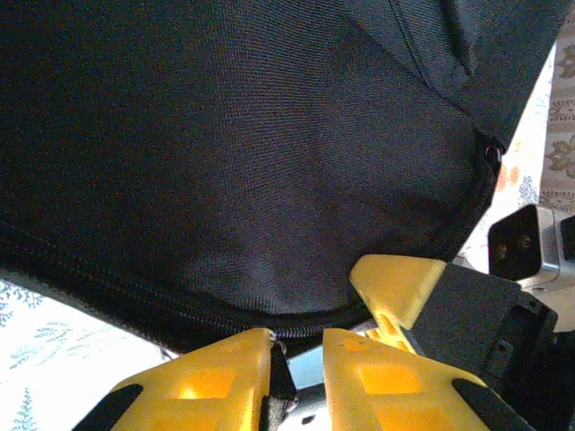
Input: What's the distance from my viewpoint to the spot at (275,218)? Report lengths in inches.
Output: 6.3
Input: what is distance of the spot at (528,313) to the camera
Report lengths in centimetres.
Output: 14.9
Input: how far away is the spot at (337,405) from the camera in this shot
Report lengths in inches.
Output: 2.5
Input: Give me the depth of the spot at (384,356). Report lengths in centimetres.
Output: 7.3
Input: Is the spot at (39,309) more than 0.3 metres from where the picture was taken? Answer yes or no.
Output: No
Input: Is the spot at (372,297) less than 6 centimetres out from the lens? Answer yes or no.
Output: No
